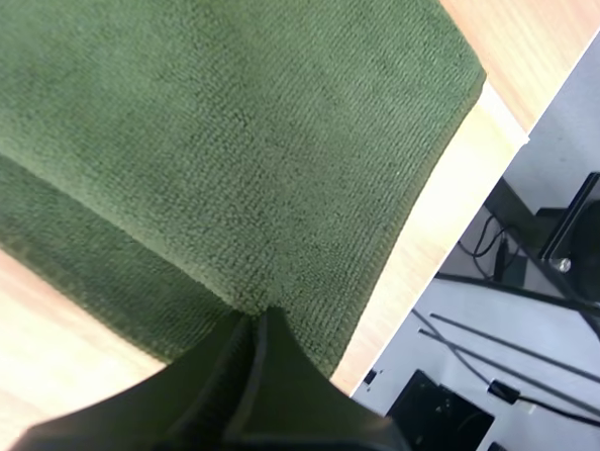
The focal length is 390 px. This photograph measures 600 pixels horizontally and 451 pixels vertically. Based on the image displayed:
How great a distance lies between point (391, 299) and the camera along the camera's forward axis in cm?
20.6

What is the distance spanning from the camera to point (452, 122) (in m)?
0.185

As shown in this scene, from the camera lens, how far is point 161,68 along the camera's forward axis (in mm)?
154

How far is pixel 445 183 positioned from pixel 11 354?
0.693 ft

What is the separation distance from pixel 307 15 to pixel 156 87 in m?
0.074

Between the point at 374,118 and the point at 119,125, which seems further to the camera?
the point at 374,118

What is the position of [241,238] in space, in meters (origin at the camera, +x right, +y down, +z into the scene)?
(-0.022, 0.005, 0.152)

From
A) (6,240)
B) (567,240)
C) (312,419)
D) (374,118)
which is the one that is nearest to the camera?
(312,419)

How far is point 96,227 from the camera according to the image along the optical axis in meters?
0.147

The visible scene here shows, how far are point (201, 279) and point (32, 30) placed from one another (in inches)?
4.25

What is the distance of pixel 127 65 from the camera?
15.1 cm

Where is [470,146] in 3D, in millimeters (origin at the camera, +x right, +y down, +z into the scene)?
(96, -45, 220)

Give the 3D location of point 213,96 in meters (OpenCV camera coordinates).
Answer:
(-0.035, -0.052, 0.158)

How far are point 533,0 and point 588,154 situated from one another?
835 mm

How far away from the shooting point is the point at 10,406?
0.144 m

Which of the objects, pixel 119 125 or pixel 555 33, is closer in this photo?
pixel 119 125

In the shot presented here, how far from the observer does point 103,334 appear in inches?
5.98

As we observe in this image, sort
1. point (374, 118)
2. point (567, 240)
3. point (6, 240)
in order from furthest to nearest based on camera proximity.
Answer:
point (567, 240)
point (374, 118)
point (6, 240)

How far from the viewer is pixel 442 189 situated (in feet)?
0.704

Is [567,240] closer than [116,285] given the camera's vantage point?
No

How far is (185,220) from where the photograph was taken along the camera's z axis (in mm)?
148

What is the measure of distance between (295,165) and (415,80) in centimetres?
7.3
